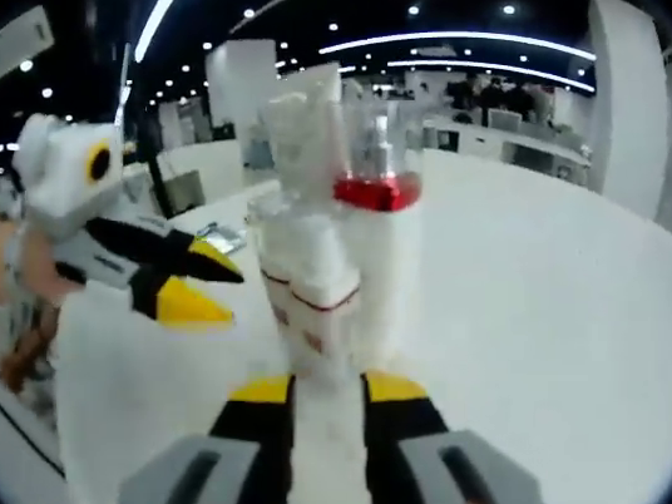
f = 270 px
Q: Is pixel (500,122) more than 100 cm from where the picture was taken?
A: yes
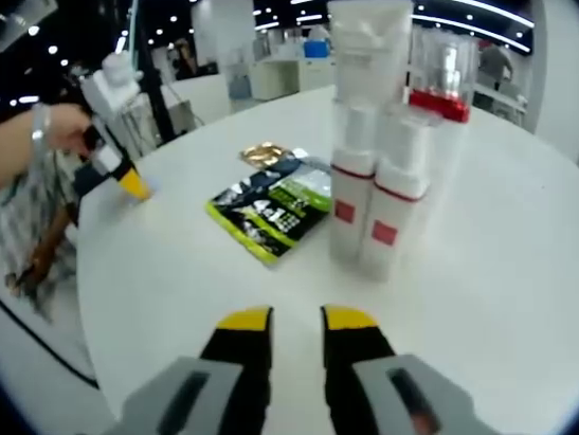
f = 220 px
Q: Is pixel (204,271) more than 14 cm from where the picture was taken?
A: yes
